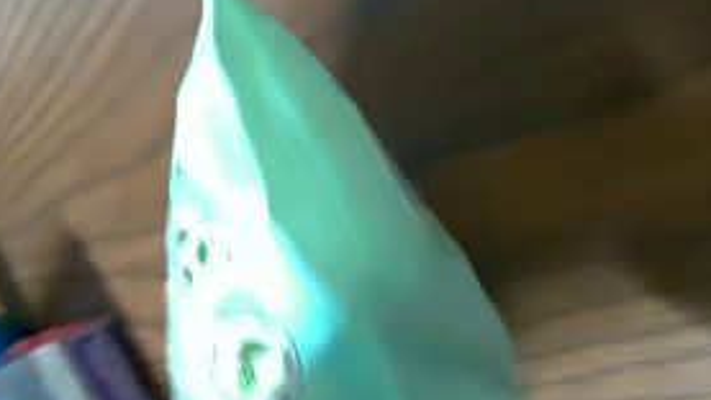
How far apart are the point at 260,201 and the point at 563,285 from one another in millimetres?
49

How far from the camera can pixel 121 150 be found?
22.7cm

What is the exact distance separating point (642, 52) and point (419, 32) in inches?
1.45

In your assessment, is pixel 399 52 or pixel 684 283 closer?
pixel 684 283

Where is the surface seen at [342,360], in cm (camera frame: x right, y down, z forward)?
(-0.1, 1.8, 9.2)

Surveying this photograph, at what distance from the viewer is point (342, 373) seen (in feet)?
0.304

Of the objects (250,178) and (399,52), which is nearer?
(250,178)

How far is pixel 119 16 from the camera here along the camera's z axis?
0.649 feet

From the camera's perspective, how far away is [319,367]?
0.094m

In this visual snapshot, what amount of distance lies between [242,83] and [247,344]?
0.103ft

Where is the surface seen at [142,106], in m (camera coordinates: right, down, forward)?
(-0.052, -0.023, 0.206)

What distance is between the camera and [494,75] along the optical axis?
0.375ft

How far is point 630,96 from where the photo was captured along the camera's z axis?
99mm

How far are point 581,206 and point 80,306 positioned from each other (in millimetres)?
249

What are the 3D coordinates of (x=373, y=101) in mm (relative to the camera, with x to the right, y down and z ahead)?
(3, -16, 136)

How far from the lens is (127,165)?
22.8 cm

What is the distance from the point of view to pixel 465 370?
0.315 feet

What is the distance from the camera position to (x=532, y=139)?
113mm

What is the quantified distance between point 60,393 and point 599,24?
0.223 meters

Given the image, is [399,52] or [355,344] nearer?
[355,344]
